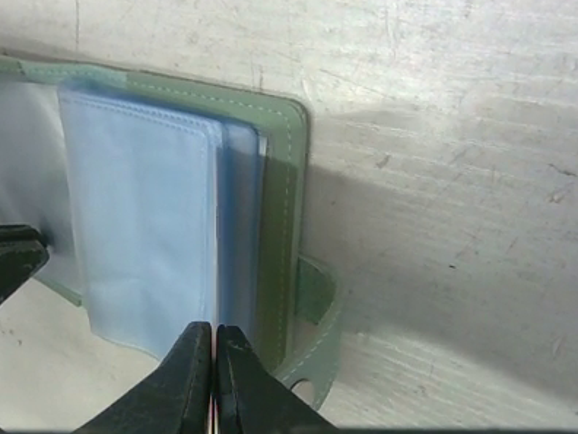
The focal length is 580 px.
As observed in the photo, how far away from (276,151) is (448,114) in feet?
0.147

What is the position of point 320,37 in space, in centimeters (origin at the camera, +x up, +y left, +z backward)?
(4.0, -0.7, -13.3)

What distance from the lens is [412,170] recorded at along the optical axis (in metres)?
0.134

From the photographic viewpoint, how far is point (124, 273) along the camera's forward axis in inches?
7.58

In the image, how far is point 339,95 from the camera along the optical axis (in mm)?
136

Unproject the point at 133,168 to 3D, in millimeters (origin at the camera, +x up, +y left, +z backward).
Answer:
(14, 46, -168)

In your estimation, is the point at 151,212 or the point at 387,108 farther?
the point at 151,212

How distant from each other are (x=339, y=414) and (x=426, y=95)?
103mm

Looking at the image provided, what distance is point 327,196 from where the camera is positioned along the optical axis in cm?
14.9

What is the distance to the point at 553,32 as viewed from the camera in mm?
109

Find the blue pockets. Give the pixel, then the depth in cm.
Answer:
(148, 221), 17.4 cm

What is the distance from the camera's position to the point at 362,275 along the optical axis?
0.501ft

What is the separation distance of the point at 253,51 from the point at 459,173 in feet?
0.186

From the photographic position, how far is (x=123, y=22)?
16.2cm

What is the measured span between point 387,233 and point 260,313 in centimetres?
5.2

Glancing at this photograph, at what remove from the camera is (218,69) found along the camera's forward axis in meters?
0.151

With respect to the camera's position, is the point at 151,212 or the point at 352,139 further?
the point at 151,212

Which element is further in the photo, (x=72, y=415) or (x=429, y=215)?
(x=72, y=415)
